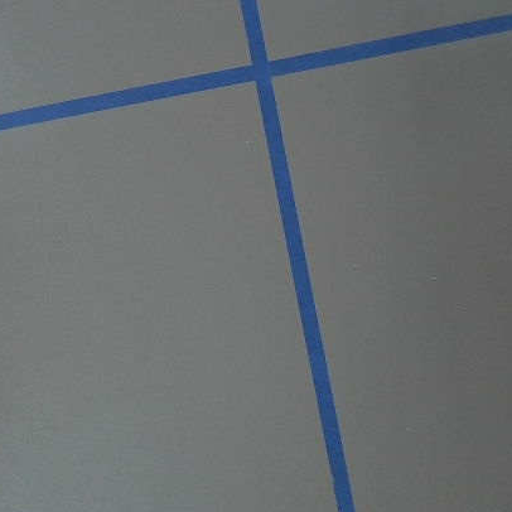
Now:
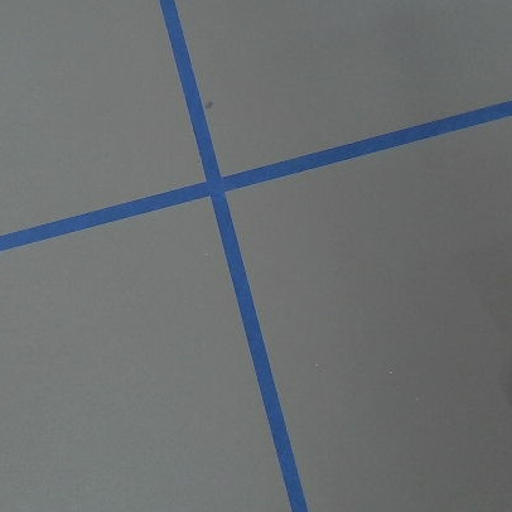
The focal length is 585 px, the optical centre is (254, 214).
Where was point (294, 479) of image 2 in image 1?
[324, 381]
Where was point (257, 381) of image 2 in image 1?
[292, 278]
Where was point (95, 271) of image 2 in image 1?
[128, 153]
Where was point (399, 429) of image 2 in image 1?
[437, 337]
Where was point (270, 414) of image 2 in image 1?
[303, 312]
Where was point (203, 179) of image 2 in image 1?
[248, 62]
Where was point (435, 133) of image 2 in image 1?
[502, 28]
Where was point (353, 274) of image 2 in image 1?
[402, 173]
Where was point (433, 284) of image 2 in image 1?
[485, 189]
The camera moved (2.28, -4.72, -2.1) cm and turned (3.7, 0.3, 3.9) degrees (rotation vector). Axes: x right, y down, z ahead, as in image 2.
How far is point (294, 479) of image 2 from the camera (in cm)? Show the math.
In image 1: (324, 381)
Lens distortion: small
Corrected for the turn = (324, 381) rotated by (-3.7, -0.3, -3.9) degrees = (335, 417)
Parallax in y = 417 - 479 = -62 px
Pixels from centre = 417 - 214 = 203 px
Depth = (focal length * move down - pixels from centre * move ahead) / parallax = (585 * (-4.72) - 203 * (-2.1)) / (-62) = (-2761.2 - (-426.3)) / (-62) = -2334.9 / (-62) = 37.7 cm
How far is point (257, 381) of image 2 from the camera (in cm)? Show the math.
In image 1: (292, 278)
Lens distortion: small
Corrected for the turn = (292, 278) rotated by (-3.7, -0.3, -3.9) degrees = (295, 314)
Parallax in y = 314 - 381 = -67 px
Pixels from centre = 314 - 214 = 100 px
Depth = (focal length * move down - pixels from centre * move ahead) / parallax = (585 * (-4.72) - 100 * (-2.1)) / (-67) = (-2761.2 - (-210)) / (-67) = -2551.2 / (-67) = 38.1 cm
